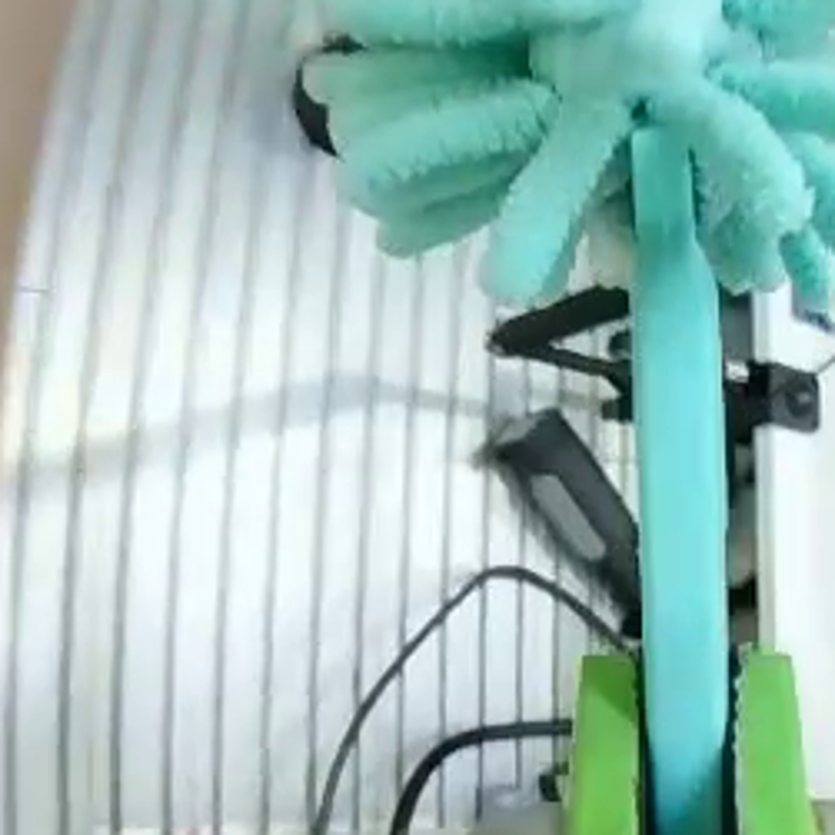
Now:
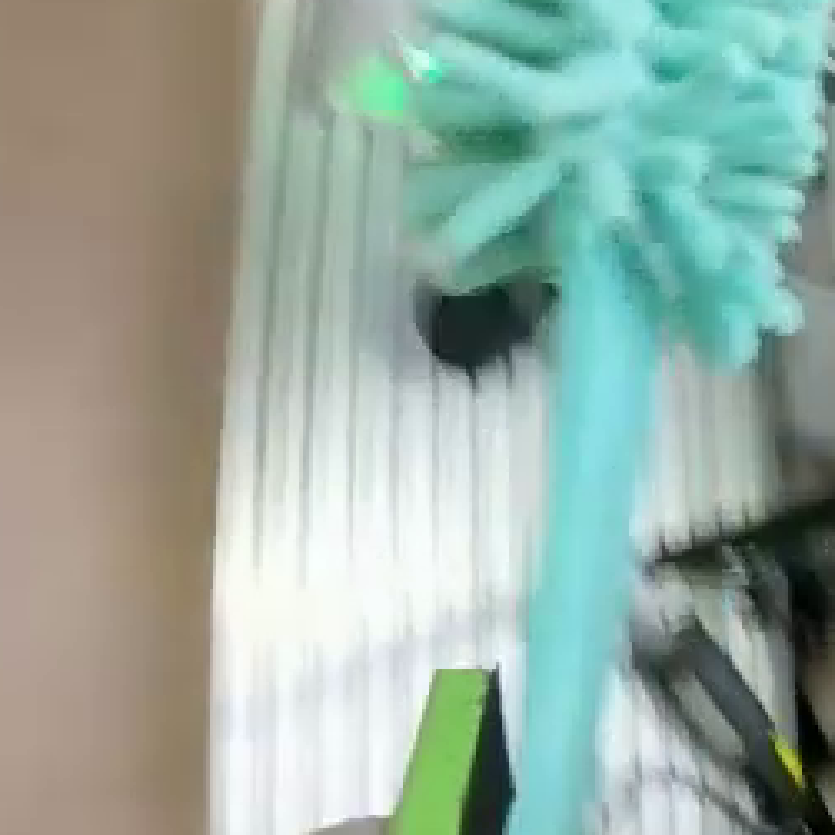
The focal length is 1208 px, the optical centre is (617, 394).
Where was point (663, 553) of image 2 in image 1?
[512, 325]
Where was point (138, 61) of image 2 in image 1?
out of view
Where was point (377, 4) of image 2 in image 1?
out of view
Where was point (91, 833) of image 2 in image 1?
out of view
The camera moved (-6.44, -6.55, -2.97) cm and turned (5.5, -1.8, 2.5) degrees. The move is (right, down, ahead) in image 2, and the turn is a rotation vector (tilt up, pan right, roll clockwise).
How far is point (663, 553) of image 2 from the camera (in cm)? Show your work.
In image 1: (512, 325)
Lens distortion: small
Without the rotation = (512, 325) rotated by (-5.5, 1.8, -2.5) degrees = (550, 445)
Disparity in x = 550 − 663 = -113 px
Pixels from centre = 550 − 617 = -67 px
Depth = (focal length × move right − pixels from centre × move ahead) / disparity = (1208 × (-6.44) − (-67) × (-2.97)) / (-113) = (-7779.52 − 198.99) / (-113) = -7978.51 / (-113) = 70.6 cm
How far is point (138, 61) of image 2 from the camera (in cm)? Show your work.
In image 1: out of view, so can't triangulate
Depth by eye ≈ 55.0 cm
